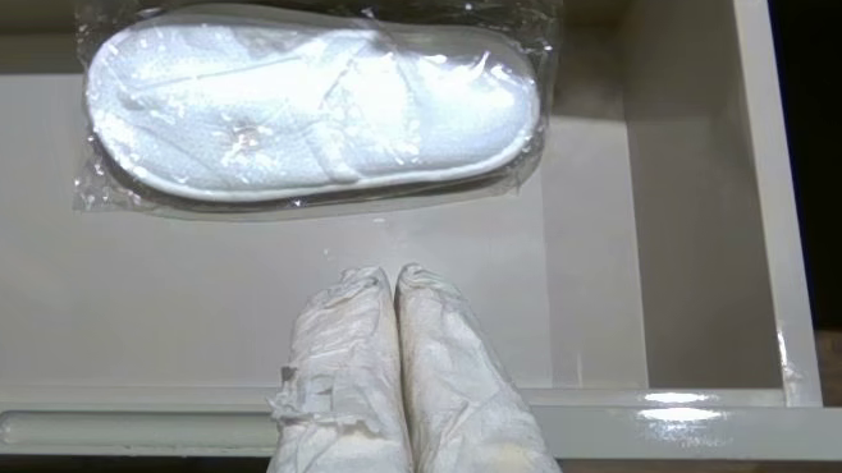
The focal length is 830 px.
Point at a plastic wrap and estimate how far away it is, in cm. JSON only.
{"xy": [292, 101], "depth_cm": 50.0}
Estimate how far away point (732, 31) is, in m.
0.39
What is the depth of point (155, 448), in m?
0.29
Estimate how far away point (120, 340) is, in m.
0.50
